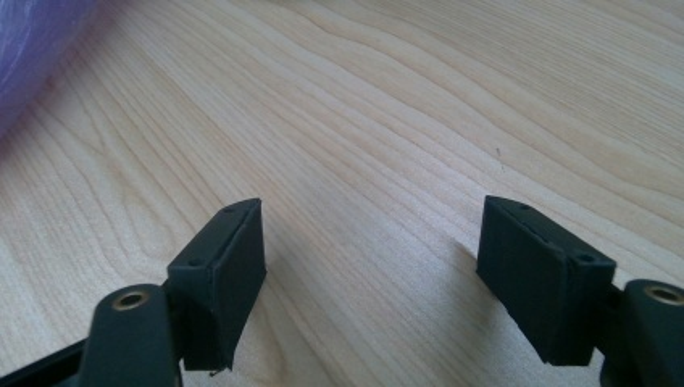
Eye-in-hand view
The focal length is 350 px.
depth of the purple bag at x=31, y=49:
140 mm
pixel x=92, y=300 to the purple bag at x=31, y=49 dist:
111 mm
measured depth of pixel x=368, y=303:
100 mm
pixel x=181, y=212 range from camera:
116 mm
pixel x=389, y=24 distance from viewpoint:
167 mm
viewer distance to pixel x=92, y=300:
101 mm
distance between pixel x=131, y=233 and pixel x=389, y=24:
141 mm
